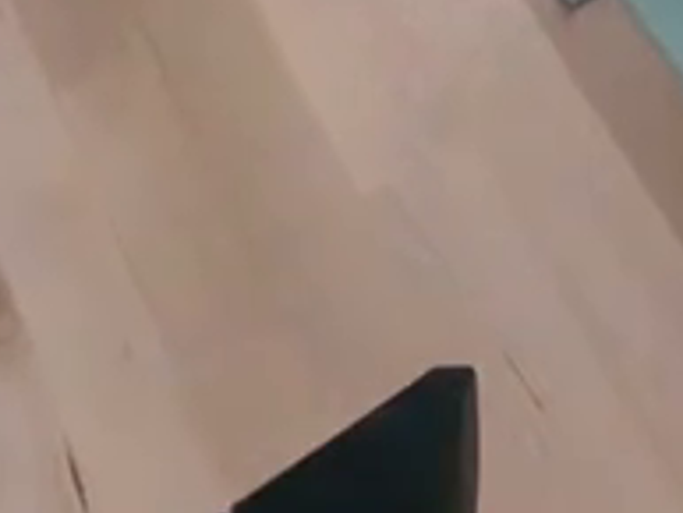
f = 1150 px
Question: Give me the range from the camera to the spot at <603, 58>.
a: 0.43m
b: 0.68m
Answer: a

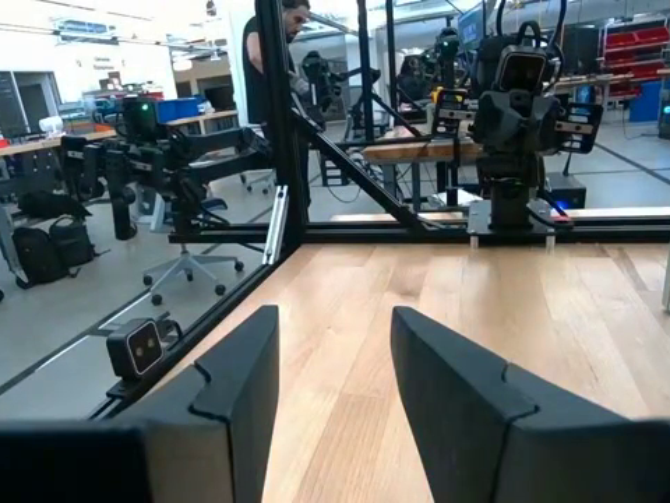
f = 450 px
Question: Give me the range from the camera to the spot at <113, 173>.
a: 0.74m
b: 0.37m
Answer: a

